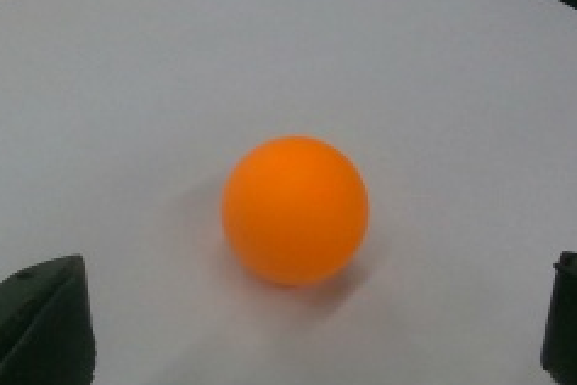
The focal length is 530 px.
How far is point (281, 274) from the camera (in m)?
0.138
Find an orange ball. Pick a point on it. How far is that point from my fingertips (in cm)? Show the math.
Where the fingertips would meet: pixel (310, 281), depth ≈ 11.4 cm
Orange ball: pixel (295, 201), depth ≈ 12.8 cm
Forward = object depth − fingertip depth = 12.8 − 11.4 = 1.4 cm
Right of the fingertips ≈ -0.2 cm
Down from the fingertips ≈ -1.8 cm
Straight-line distance = √(forward² + right² + down²) = √(1.4² + (-0.2)² + (-1.8)²) = 2.3 cm
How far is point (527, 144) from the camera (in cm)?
21.4
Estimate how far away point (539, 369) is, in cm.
14.8
